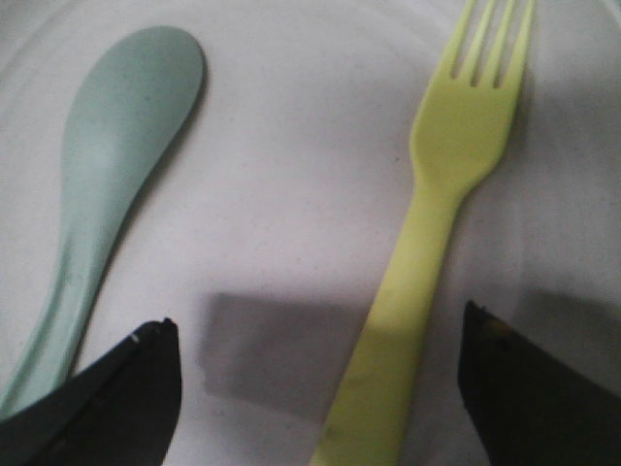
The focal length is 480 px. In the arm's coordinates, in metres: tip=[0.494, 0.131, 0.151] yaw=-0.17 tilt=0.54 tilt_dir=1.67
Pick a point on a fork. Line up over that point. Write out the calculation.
Fork: at (462, 125)
Spot straight below the gripper: (332, 343)
Gap right in the image ~ 0.039 m
Gap up in the image ~ 0.060 m
Image right, in the arm's axes = (cos(yaw), sin(yaw)) = (cos(-0.17), sin(-0.17)) = (0.986, -0.169)
Image up, in the arm's axes = (-sin(yaw), cos(yaw)) = (0.169, 0.986)
Move = gap right * image right + gap up * image up = 0.039 * (0.986, -0.169) + 0.060 * (0.169, 0.986) = (0.049, 0.053) m
Goal = tip + move = (0.494, 0.131) + (0.049, 0.053) = (0.543, 0.184) m
Length of the move = sqrt(0.049**2 + 0.053**2) = 0.072 m
Lined up before moving (within 0.02 m)? 0.072 >= 0.02, so no
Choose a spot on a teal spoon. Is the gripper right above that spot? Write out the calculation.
Teal spoon: at (137, 96)
Spot straight below the gripper: (332, 343)
Gap right in the image ~ -0.052 m
Gap up in the image ~ 0.072 m
Image right, in the arm's axes = (cos(yaw), sin(yaw)) = (cos(-0.17), sin(-0.17)) = (0.986, -0.169)
Image up, in the arm's axes = (-sin(yaw), cos(yaw)) = (0.169, 0.986)
Move = gap right * image right + gap up * image up = -0.052 * (0.986, -0.169) + 0.072 * (0.169, 0.986) = (-0.039, 0.080) m
Goal = tip + move = (0.494, 0.131) + (-0.039, 0.080) = (0.455, 0.211) m
Length of the move = sqrt((-0.039)**2 + 0.080**2) = 0.089 m
Lined up (within 0.02 m)? 0.089 >= 0.02, so no
